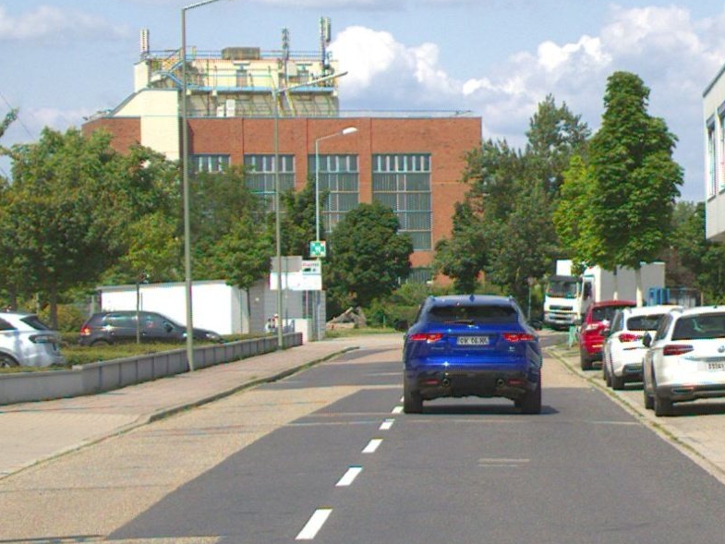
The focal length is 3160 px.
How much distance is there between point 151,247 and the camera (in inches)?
2608

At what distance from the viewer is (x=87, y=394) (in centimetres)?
5267

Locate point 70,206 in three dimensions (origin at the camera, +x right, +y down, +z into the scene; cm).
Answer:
(-594, -131, 6471)

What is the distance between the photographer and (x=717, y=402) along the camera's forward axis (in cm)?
4345

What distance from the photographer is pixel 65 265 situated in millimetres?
65294

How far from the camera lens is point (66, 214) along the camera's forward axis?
64621 millimetres

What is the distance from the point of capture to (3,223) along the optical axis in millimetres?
53370

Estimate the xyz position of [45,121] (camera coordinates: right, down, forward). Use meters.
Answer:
(-5.26, -2.49, 52.87)

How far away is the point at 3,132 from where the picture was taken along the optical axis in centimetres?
5344

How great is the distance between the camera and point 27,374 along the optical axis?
49980mm

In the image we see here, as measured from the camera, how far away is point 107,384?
54463 mm
